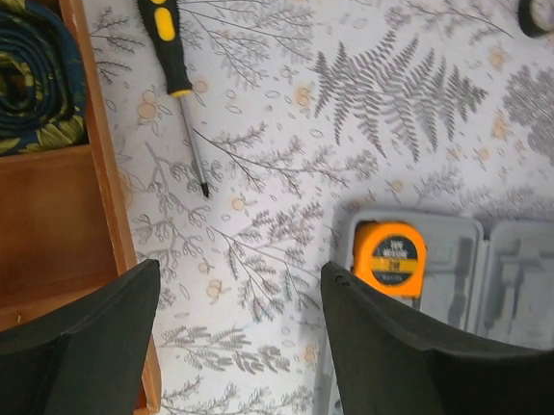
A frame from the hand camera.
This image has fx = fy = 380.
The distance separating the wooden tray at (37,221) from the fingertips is 17 centimeters.
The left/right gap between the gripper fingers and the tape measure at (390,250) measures 11 centimeters to the right.
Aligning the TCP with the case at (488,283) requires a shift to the right.
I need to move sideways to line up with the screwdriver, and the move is 5 centimeters to the left.
